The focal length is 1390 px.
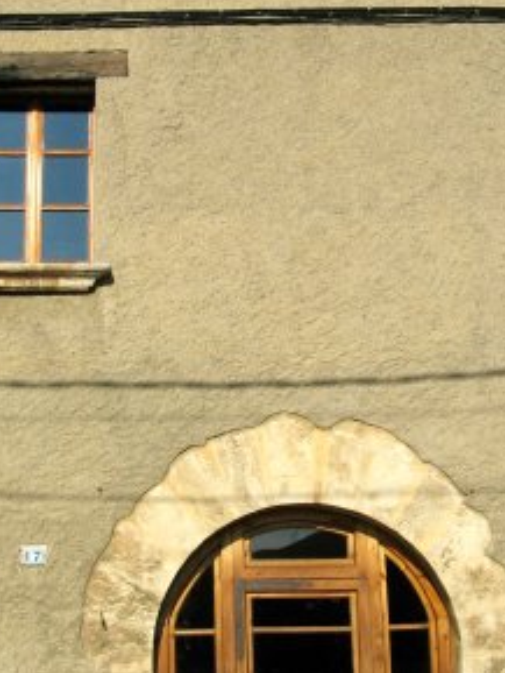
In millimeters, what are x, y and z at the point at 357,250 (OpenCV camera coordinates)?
(635, -522, 8431)

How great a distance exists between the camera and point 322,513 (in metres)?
8.23

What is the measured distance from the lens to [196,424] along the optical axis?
818cm

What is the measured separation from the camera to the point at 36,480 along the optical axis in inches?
318

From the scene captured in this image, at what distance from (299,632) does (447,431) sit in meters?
1.45

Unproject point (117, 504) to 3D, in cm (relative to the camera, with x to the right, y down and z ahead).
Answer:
(-78, 96, 805)

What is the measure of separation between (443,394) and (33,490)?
245 cm

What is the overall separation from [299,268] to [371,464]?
4.11 ft

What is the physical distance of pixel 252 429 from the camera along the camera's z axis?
8.17 metres

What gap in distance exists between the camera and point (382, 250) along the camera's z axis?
27.7ft

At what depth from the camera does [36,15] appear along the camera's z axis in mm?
8733

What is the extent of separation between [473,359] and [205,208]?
1853mm

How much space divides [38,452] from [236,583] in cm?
138

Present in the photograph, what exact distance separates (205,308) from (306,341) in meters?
0.63

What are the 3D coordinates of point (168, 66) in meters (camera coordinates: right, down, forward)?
(-0.52, -1.69, 8.69)

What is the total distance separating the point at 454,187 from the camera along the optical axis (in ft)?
28.0

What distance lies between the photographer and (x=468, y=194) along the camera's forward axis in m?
8.52

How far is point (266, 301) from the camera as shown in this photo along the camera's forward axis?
329 inches
